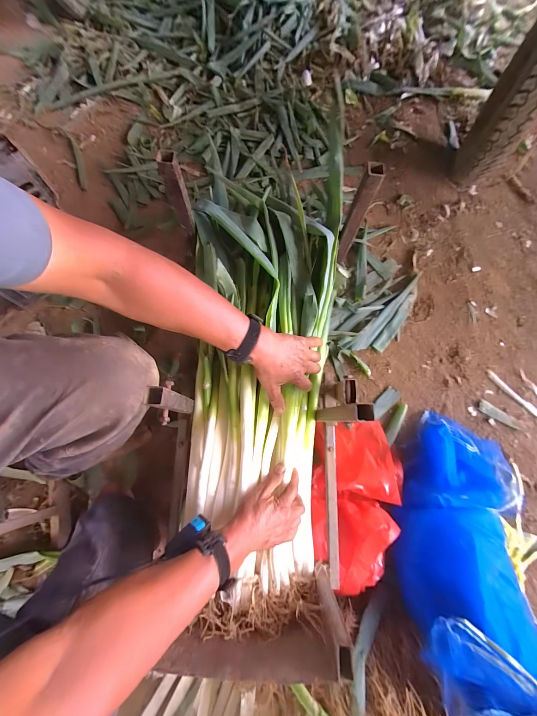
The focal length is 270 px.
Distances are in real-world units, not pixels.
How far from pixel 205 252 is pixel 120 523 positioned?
0.57m

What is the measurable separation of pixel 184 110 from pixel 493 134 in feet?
3.38

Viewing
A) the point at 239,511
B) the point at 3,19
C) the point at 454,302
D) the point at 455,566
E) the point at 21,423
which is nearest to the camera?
the point at 21,423

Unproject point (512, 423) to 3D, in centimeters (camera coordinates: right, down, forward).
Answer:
(67.4, 18.2, 73.4)

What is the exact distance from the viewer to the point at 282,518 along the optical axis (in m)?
0.44

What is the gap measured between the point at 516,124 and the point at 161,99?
3.868 ft

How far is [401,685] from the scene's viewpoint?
462mm

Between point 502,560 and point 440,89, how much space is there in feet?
5.71

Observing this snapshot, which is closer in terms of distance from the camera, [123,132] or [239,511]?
[239,511]

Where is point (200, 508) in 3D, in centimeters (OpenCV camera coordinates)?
(-11.7, 25.8, 45.4)

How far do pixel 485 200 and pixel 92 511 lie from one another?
1547 millimetres

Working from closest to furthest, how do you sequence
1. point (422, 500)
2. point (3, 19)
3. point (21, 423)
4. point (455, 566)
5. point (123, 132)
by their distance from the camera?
point (21, 423)
point (455, 566)
point (422, 500)
point (123, 132)
point (3, 19)

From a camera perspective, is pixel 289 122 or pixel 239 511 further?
pixel 289 122

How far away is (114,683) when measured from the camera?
0.758 ft

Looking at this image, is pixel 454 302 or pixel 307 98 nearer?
pixel 454 302

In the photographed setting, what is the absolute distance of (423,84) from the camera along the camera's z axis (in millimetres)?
1176

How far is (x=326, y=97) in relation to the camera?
43.47 inches

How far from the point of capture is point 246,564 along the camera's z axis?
0.46 metres

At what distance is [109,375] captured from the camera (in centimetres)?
30.9

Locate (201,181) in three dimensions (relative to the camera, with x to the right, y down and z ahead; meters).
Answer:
(-0.240, -0.630, 0.948)

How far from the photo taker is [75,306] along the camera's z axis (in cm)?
75.8

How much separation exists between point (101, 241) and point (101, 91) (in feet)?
3.99

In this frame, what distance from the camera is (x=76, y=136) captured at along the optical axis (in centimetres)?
93.5
